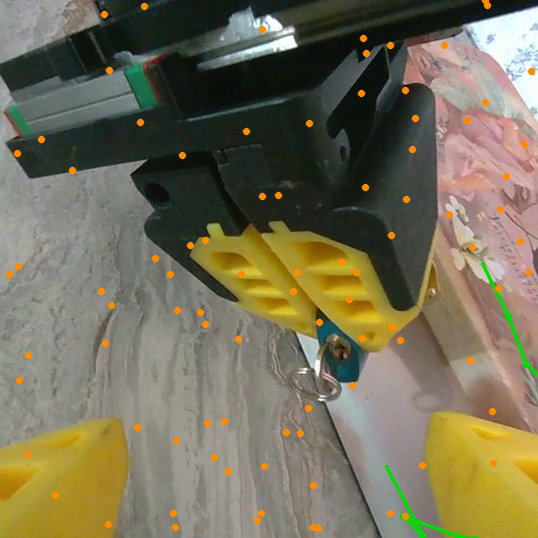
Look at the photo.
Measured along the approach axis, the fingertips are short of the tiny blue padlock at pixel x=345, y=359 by 3.5 cm.
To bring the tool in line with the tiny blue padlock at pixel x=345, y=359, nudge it right.
